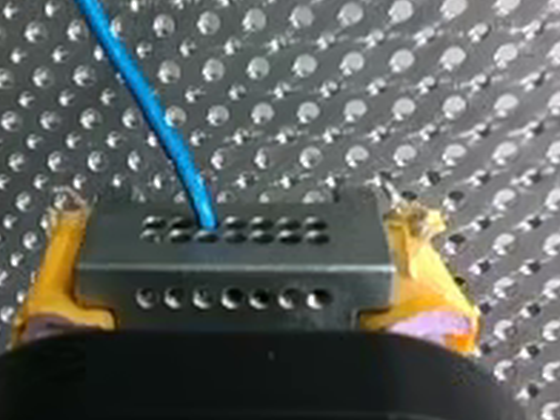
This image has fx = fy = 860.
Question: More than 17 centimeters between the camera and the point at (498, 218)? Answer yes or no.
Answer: Yes.

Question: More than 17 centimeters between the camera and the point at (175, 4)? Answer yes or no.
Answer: Yes.

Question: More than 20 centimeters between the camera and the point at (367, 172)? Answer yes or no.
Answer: Yes.

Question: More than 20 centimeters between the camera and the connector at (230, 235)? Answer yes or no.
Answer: No.

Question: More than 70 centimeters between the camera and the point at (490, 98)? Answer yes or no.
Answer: No.

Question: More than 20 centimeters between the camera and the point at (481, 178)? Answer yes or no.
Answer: Yes.

